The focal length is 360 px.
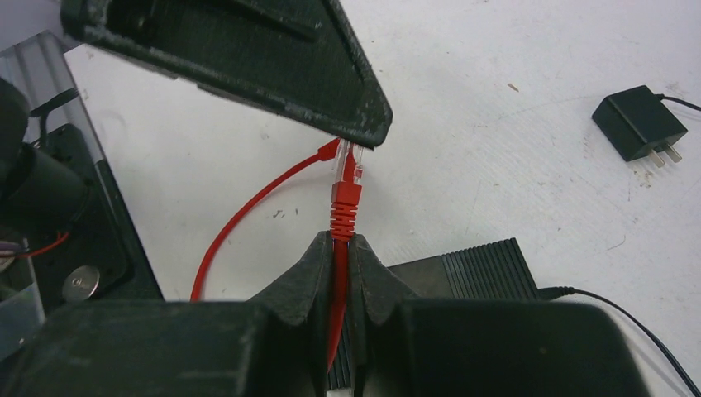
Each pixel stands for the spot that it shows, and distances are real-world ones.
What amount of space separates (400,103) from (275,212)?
0.496 feet

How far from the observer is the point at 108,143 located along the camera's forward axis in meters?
0.361

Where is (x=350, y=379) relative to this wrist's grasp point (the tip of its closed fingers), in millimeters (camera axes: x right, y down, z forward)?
(5, 87, 59)

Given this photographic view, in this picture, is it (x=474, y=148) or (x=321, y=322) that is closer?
(x=321, y=322)

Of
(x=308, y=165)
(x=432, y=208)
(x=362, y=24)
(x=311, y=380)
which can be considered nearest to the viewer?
(x=311, y=380)

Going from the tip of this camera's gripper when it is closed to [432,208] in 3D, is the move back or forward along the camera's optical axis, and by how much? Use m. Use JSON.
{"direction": "forward", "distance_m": 0.131}

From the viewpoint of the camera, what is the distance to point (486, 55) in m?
0.346

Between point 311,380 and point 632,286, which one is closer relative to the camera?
point 311,380

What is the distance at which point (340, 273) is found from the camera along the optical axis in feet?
0.416

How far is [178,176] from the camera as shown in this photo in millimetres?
328

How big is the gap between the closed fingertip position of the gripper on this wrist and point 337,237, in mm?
17

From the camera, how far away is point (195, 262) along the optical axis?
287mm

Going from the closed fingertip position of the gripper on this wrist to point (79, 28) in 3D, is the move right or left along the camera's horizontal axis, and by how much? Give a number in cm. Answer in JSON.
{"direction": "left", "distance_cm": 5.9}

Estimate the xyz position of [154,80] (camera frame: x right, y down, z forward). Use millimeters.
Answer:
(-215, -130, 395)

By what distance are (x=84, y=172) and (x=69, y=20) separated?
1.025ft

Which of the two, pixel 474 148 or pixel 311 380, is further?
pixel 474 148

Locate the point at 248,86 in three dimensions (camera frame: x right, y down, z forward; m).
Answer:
(-0.028, -0.031, 0.099)

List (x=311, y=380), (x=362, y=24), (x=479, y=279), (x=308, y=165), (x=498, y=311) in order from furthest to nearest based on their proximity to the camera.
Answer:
(x=362, y=24) → (x=308, y=165) → (x=479, y=279) → (x=311, y=380) → (x=498, y=311)

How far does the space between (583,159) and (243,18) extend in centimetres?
28.4

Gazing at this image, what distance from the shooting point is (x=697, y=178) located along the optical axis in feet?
0.862

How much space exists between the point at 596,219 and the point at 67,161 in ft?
1.526

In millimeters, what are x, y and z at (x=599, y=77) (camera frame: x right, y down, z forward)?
(225, -108, 316)

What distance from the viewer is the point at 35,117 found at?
392mm

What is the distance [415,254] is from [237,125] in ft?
0.687

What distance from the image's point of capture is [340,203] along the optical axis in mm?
134

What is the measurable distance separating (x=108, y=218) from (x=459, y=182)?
298 mm

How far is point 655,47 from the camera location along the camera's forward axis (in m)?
0.323
